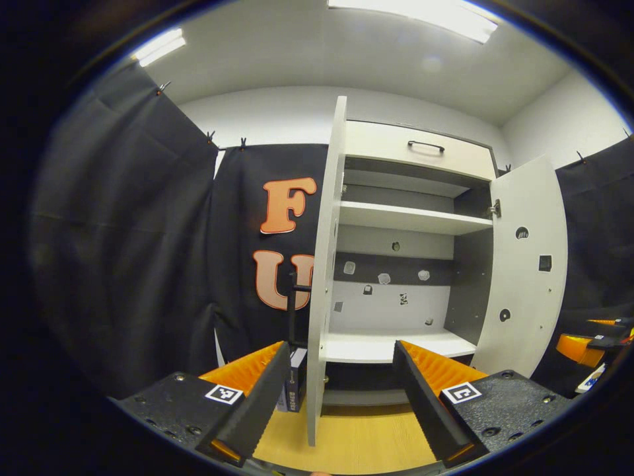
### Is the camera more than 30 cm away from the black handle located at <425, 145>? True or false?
true

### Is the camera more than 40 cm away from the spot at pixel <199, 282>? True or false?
true

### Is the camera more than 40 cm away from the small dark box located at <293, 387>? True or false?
true

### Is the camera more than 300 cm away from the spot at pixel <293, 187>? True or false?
false

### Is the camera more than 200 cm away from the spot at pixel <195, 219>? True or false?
false

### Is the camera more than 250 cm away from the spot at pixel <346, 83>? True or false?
false

